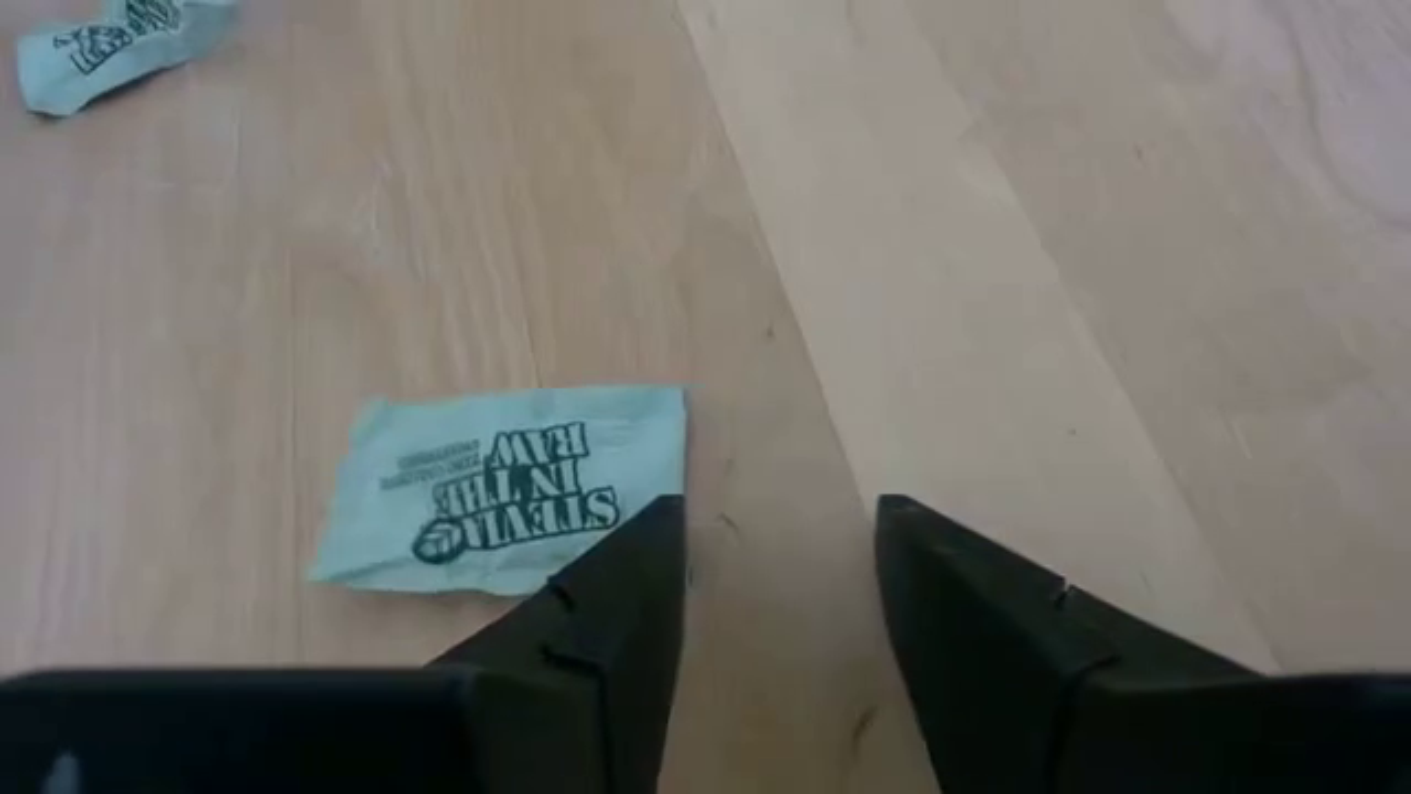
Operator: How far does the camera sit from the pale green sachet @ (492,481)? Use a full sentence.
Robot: From where the picture was taken, the pale green sachet @ (492,481) is about 0.116 meters away.
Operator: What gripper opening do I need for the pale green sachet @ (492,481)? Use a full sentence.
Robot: The span of the pale green sachet @ (492,481) from edge to edge is 0.033 meters.
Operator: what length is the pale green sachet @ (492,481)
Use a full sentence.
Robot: A ruler laid along the pale green sachet @ (492,481) would read about 0.059 meters.
